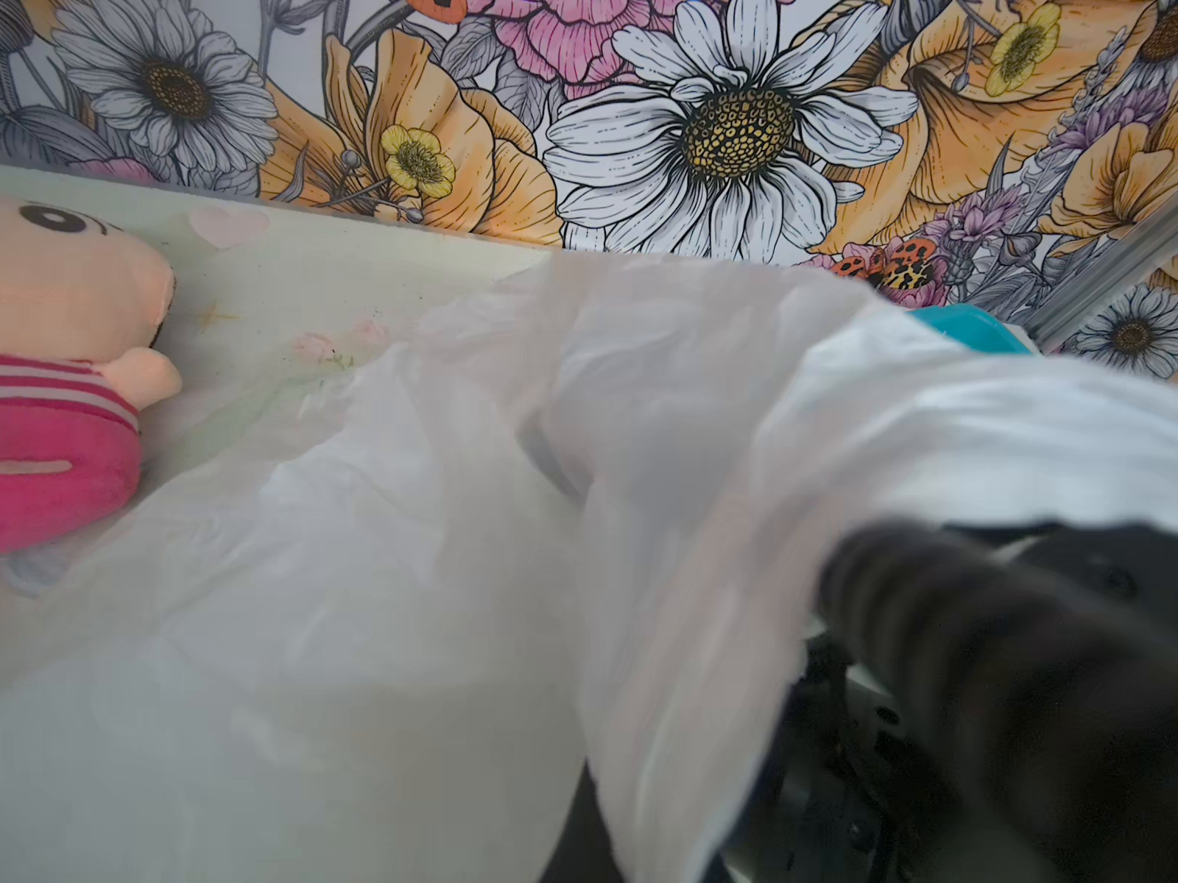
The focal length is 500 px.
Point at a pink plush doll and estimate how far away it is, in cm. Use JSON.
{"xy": [59, 289], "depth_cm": 24.3}
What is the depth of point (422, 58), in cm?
37.9
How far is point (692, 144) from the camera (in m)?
0.463
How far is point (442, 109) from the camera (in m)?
0.409
